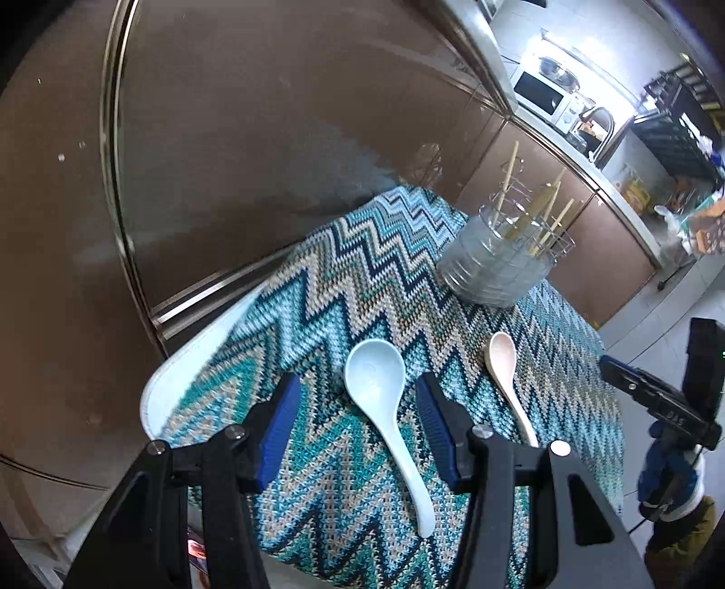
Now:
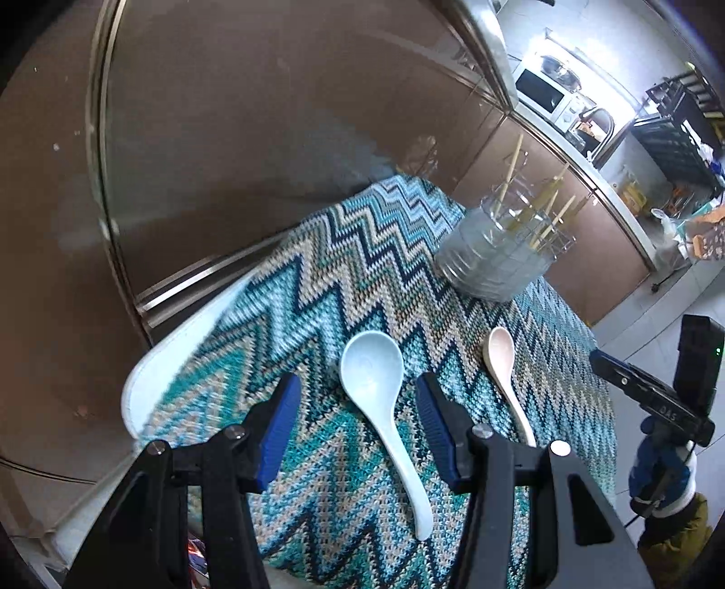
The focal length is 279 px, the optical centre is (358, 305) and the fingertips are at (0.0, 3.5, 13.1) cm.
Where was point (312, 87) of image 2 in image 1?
[314, 104]
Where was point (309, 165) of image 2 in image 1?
[314, 179]
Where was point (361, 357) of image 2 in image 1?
[365, 363]
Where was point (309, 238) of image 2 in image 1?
[315, 252]
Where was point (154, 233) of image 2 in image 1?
[165, 248]
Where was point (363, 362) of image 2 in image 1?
[367, 367]
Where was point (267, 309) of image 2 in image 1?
[276, 320]
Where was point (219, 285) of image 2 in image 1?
[229, 298]
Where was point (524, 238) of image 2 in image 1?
[523, 244]
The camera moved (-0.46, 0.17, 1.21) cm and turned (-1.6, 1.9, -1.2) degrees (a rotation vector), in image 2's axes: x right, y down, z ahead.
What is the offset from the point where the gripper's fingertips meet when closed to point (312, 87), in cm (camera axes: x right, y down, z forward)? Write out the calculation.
Match in image 1: (314, 104)
Lens distortion: too large to triangulate
Estimated depth ≈ 16.6 cm
Right of the camera ≈ -3.6 cm
Down from the camera ≈ -17.0 cm
Offset = (right, down, depth) - fingertips = (-3.6, -17.0, 16.6) - (0.0, 3.5, 13.1) = (-3.6, -20.5, 3.5) cm
If I closed now, would that point be between the fingertips? no
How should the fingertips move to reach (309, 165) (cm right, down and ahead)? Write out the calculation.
Match in image 1: (314, 179)
Lens distortion: too large to triangulate
Estimated depth ≈ 25.1 cm
Right of the camera ≈ -4.9 cm
Down from the camera ≈ -14.0 cm
Offset = (right, down, depth) - fingertips = (-4.9, -14.0, 25.1) - (0.0, 3.5, 13.1) = (-4.9, -17.5, 12.0) cm
If I closed now, would that point be between the fingertips? no
